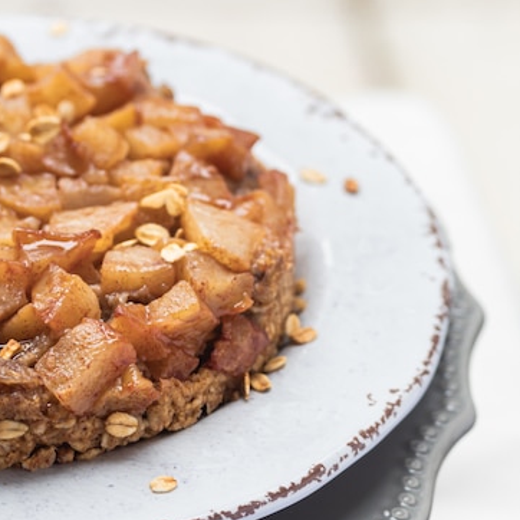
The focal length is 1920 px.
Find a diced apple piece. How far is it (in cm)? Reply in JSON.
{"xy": [84, 364], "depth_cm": 46.0}
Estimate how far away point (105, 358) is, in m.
0.460
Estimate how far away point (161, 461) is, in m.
0.470
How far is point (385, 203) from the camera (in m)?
0.558
